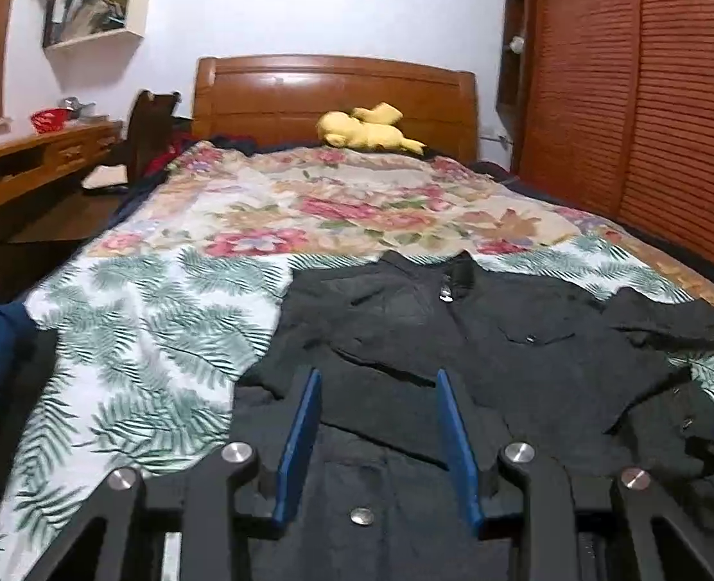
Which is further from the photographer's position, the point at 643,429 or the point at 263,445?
the point at 643,429

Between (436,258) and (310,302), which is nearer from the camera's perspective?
(310,302)

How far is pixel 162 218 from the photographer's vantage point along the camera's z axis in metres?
0.924

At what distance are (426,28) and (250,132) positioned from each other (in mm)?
1109

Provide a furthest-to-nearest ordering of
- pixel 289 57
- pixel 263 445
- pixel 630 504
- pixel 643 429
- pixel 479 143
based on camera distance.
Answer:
pixel 479 143 > pixel 289 57 > pixel 643 429 > pixel 263 445 > pixel 630 504

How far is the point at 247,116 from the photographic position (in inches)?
68.77

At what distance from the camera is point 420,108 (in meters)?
1.874

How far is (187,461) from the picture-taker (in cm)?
28.5

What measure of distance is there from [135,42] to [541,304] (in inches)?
87.95

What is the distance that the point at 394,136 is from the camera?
5.706 ft

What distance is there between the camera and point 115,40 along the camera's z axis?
1.493 meters

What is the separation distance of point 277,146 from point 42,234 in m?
1.059

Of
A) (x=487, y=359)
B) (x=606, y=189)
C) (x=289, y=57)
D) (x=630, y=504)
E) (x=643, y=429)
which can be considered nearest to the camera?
(x=630, y=504)

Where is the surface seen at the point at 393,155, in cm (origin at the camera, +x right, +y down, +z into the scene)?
(16.1, -60.0, 169.2)

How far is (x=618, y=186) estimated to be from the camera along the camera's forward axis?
1.100 m

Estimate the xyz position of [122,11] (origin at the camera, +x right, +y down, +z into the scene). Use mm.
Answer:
(-1185, -1344, 1325)

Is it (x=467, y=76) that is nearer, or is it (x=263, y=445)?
(x=263, y=445)

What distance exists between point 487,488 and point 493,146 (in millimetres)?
2362

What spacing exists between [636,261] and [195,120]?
1.900m

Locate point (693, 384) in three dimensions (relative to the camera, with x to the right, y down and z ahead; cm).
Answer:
(41.8, 12.4, 35.2)

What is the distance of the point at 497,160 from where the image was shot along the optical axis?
7.071 ft

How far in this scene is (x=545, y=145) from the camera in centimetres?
153.0

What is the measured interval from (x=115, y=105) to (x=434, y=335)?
2142 millimetres
